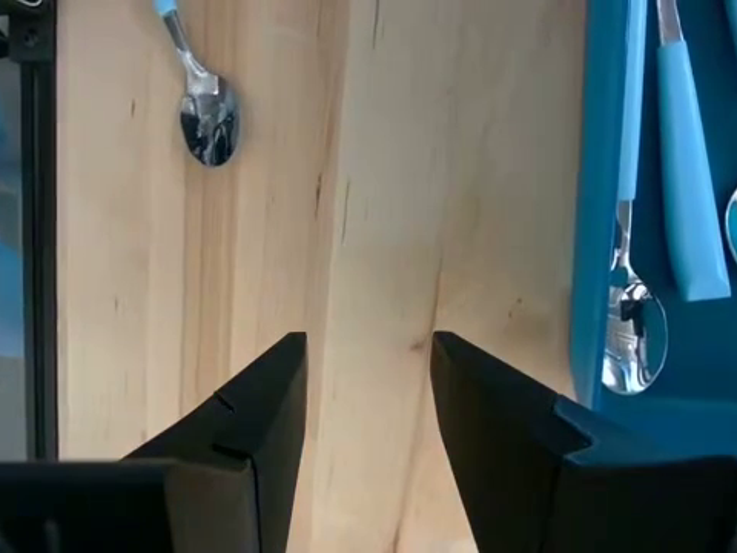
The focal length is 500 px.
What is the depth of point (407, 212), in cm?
20.0
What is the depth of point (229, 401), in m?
0.07
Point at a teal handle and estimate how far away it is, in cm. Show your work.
Location: (693, 225)
Opposite edges: (663, 45), (704, 298)
Span in pixels = √((704 - 663)² + (298 - 45)²) = 256 px
Actual span ≈ 8.6 cm
Distance from the camera = focal length × actual span / span in pixels = 500 × 8.6 / 256 = 16.8 cm
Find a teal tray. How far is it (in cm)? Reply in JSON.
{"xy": [733, 401], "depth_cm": 17.8}
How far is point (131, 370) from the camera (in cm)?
24.2
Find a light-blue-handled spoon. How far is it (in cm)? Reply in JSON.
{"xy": [208, 106], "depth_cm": 20.9}
